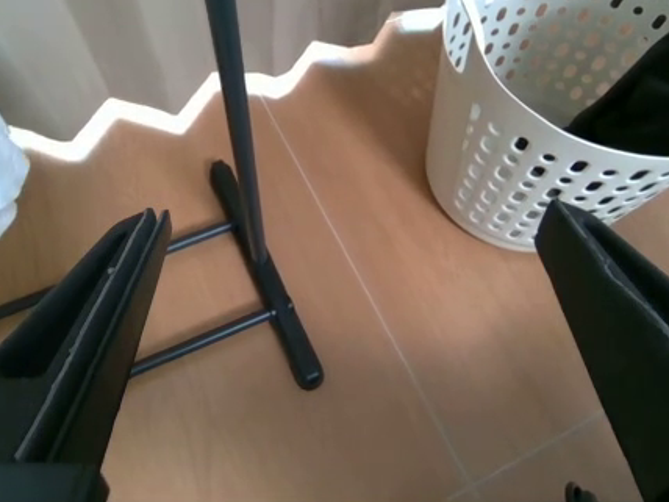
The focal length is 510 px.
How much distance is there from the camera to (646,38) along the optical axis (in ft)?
2.605

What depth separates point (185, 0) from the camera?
30.15 inches

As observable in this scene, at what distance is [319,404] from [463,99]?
1.472ft

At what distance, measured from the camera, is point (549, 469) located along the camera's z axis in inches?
27.86

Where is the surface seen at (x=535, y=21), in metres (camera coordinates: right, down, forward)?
(0.317, -0.366, 0.817)

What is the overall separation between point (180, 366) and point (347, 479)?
0.280 meters

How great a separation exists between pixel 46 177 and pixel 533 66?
2.824 ft

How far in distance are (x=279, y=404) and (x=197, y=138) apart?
490 millimetres

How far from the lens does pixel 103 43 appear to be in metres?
0.769

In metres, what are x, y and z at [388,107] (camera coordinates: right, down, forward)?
(0.100, -0.275, 0.977)

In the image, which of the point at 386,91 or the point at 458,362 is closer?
the point at 458,362

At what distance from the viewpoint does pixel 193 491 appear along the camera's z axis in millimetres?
659

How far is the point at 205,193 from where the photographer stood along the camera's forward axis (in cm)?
86.0

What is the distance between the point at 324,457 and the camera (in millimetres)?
692

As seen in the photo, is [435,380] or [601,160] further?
[435,380]

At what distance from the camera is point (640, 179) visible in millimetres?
599

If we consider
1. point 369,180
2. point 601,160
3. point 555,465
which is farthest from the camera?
point 369,180

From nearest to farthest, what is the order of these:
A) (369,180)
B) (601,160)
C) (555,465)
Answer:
(601,160), (555,465), (369,180)

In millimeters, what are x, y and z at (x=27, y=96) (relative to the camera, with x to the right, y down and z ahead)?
(-458, -231, 735)

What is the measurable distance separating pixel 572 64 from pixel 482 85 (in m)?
0.398

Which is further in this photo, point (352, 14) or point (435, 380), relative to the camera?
point (352, 14)

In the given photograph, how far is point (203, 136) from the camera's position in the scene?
91.2 centimetres

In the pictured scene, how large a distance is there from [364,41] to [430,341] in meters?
0.603
